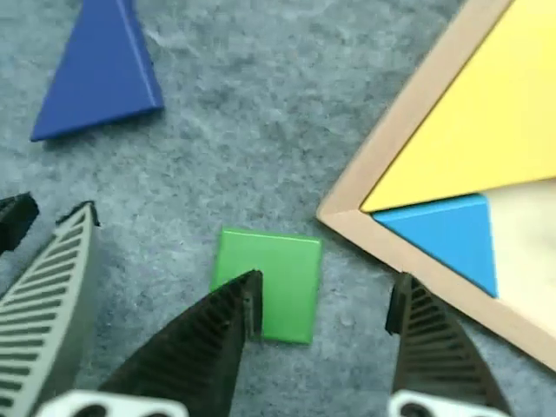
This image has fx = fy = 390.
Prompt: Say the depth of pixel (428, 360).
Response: Depth: 84 mm.

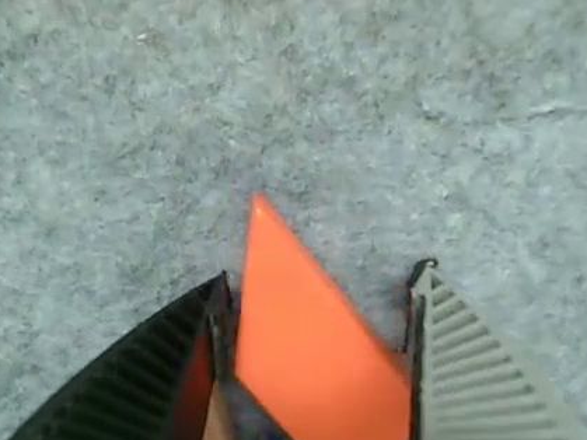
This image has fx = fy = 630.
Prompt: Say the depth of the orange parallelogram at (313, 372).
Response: Depth: 115 mm.

